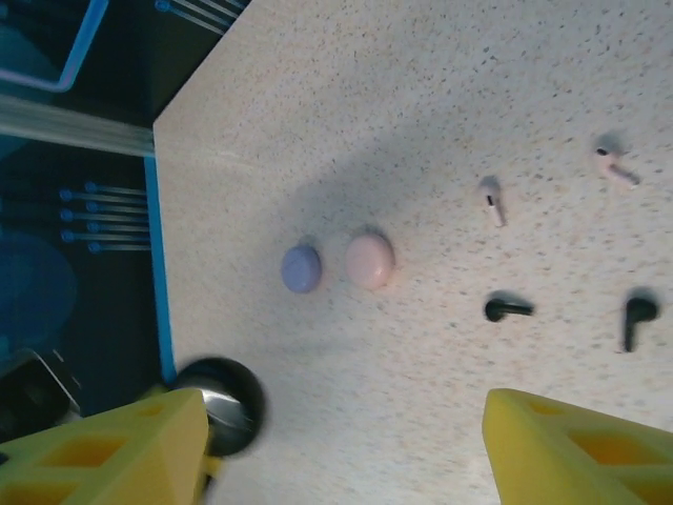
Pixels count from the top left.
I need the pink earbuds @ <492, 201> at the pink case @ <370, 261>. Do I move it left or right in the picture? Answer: Left.
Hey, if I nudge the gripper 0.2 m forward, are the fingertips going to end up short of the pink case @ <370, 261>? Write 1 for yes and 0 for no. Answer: 1
